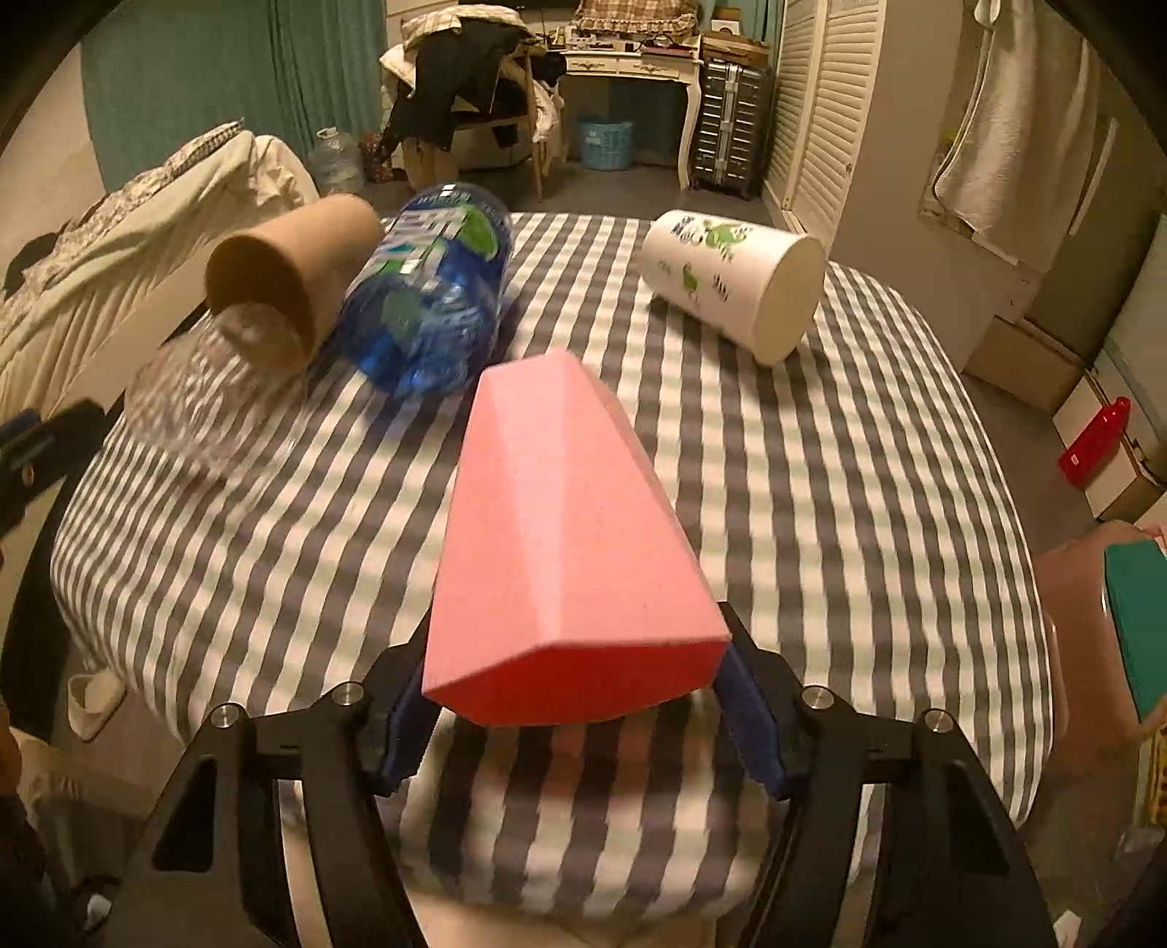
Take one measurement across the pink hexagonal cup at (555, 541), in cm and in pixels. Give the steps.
Physical span: about 5.6 cm
Edges: (446, 527), (696, 561)
Span in pixels = sqrt((696 - 446)^2 + (561 - 527)^2) = 252 px
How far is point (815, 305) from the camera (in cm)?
20.7
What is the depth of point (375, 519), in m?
0.16
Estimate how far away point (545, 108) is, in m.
1.28
